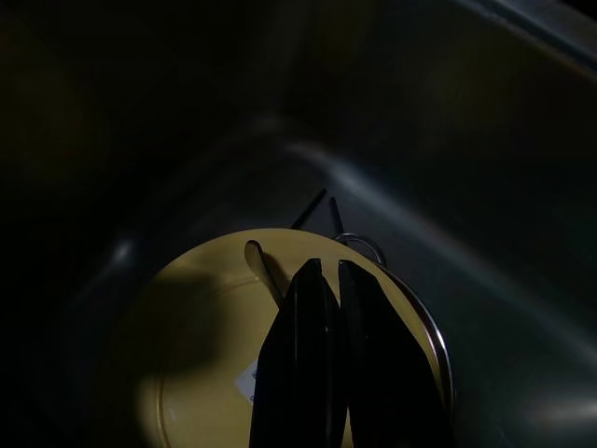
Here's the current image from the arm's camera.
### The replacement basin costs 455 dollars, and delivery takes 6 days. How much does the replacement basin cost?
455 dollars

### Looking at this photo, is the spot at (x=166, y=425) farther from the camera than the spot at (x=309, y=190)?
nope

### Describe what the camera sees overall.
A round yellow plate lies in a dark metal basin that looks like a sink. A slender utensil rests on the plate, and other thin items stick out from behind it. Dark gripper fingers reach in from the bottom of the view.

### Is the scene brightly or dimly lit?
Dimly lit

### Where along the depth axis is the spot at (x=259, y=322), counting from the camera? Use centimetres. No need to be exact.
25cm

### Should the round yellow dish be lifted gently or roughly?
Gently

